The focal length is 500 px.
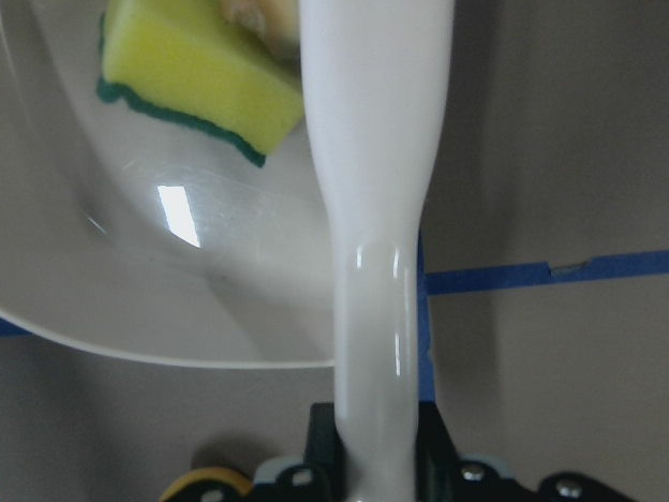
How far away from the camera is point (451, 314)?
211mm

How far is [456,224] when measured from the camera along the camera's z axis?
0.655ft

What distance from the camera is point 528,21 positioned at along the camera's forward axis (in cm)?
17.5

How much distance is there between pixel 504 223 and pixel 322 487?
0.13 meters

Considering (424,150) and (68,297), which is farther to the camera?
(68,297)

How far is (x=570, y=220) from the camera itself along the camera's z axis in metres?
0.19

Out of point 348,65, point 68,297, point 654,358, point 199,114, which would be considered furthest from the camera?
point 654,358

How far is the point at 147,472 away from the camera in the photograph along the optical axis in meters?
0.26

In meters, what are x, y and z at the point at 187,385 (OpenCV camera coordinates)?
(-0.070, 0.064, 0.237)

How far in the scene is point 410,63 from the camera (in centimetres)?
12.4

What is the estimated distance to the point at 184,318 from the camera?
0.19 meters

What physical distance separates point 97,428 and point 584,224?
247mm

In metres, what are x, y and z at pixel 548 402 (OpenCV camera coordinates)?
(0.095, 0.067, 0.219)

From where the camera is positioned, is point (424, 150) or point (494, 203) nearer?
point (424, 150)

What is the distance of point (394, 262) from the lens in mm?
132

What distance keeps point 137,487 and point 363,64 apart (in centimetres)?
24.5

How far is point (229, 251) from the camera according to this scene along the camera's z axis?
194 millimetres

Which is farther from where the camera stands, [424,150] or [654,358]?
[654,358]

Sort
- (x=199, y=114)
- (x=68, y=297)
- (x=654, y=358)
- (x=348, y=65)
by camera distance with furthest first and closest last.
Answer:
(x=654, y=358) → (x=68, y=297) → (x=199, y=114) → (x=348, y=65)

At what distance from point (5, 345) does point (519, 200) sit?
24.7cm

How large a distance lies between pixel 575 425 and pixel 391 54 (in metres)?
0.19

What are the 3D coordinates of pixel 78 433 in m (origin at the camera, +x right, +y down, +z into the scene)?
(-0.130, 0.093, 0.254)

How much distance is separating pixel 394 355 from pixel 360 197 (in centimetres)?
4.3
